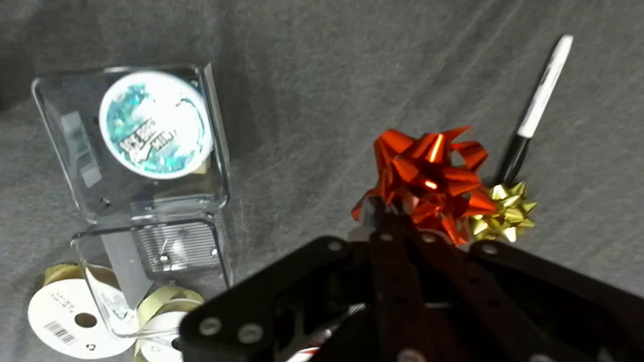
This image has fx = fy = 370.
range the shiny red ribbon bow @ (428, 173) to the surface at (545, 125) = 0.251 meters
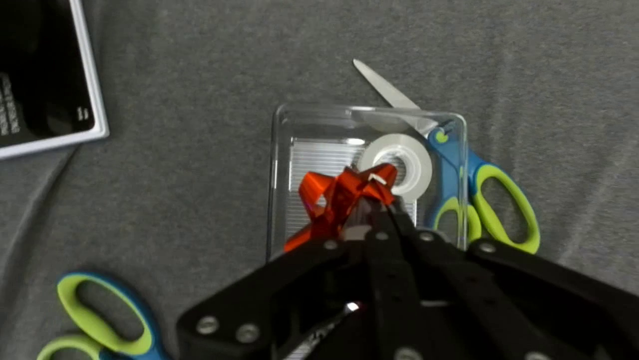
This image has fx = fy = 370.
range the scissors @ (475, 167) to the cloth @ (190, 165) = 0.221 meters
